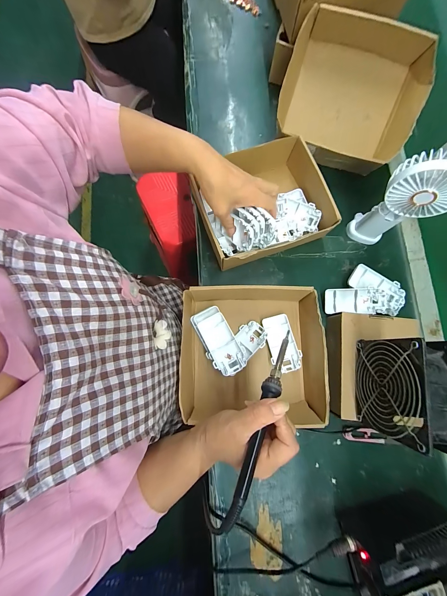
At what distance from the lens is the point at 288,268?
0.44 metres

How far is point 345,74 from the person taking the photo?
444 millimetres

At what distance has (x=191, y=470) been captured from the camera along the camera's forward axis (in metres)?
0.28

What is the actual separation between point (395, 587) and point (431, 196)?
47.9 cm

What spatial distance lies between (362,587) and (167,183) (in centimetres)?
95.7

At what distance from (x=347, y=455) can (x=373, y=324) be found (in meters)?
0.22

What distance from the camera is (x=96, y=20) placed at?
2.332 ft

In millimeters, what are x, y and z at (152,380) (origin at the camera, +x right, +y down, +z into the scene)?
(-91, 105, 301)

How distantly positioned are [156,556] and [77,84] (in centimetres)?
147.8

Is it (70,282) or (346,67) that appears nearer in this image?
(70,282)

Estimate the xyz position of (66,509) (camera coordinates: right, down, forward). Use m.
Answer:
(-0.132, 0.178, 0.198)

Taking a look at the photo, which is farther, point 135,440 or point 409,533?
point 409,533

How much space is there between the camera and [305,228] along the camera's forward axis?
43.3 centimetres

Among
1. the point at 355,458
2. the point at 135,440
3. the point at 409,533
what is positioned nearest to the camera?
the point at 135,440

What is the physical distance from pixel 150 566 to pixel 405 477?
43.11 inches

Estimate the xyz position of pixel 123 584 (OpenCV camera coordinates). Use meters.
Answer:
(-0.382, 1.088, 0.892)

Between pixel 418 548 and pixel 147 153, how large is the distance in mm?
626

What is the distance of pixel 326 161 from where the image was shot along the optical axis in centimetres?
45.4

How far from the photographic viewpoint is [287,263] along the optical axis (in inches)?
17.48

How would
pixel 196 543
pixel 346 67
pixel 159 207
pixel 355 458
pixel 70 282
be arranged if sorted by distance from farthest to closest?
1. pixel 196 543
2. pixel 159 207
3. pixel 346 67
4. pixel 355 458
5. pixel 70 282

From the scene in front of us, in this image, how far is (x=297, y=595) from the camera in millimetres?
363

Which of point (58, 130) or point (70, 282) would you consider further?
point (58, 130)

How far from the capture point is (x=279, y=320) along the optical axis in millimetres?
412
